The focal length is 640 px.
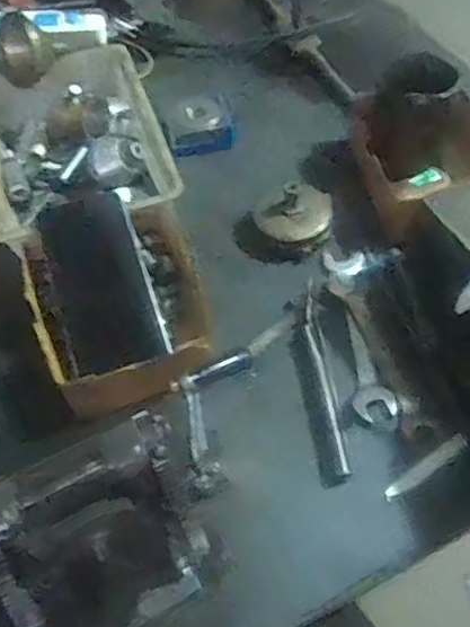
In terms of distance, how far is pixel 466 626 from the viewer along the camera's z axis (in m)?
0.996

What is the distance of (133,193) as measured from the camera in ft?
2.103

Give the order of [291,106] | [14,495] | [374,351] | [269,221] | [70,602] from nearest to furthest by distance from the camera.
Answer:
[14,495] → [70,602] → [374,351] → [269,221] → [291,106]

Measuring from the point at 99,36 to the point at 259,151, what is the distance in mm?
274

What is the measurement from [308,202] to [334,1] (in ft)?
1.330

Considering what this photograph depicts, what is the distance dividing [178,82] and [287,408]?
0.474 metres

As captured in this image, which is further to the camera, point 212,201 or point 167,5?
point 167,5

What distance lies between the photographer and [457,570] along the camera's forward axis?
1029 mm

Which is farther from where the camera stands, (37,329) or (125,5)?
(125,5)

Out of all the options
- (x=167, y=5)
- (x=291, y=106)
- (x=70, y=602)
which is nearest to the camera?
(x=70, y=602)

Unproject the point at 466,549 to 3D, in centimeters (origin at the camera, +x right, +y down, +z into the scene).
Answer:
(37.4, 38.2, 103.6)

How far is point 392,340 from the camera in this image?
1.839ft

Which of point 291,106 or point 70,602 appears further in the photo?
point 291,106

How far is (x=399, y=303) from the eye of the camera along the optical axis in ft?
1.892

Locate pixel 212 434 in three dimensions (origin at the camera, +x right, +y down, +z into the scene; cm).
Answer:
(-1.8, 9.6, 51.2)

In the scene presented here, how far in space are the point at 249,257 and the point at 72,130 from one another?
0.253m

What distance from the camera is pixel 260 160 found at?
0.709m

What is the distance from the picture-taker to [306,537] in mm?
473

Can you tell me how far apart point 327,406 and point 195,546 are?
0.492ft

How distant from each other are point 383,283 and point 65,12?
550 mm

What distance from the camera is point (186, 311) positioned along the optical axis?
0.582 meters

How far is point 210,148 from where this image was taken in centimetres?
69.5

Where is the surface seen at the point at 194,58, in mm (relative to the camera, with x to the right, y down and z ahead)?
(-51, -320, 809)
